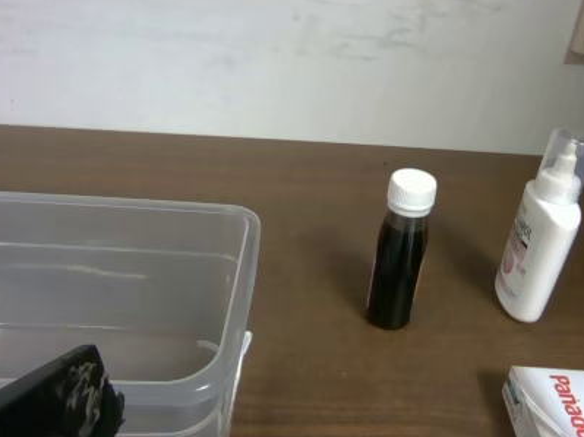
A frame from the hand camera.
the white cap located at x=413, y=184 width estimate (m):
0.030
